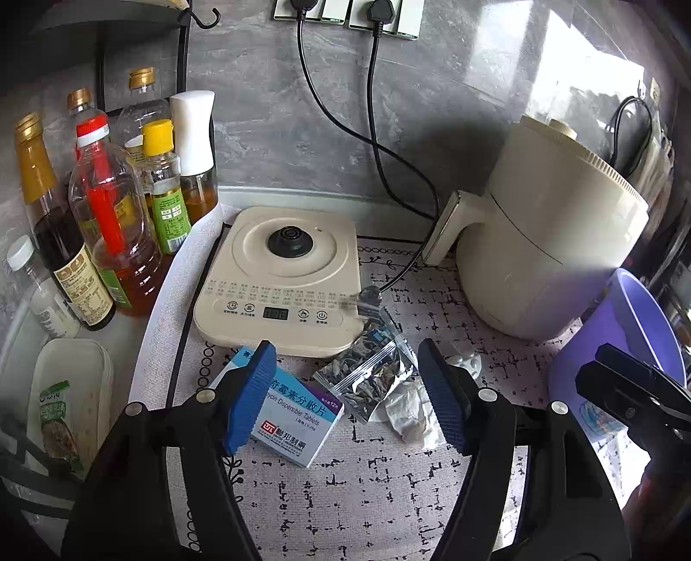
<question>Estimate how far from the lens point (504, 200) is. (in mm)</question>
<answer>Estimated at 264 mm.</answer>
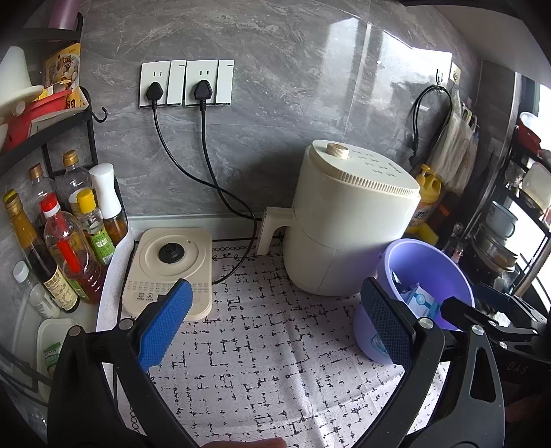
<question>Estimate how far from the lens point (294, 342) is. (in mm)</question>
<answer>Estimated at 316 mm.</answer>
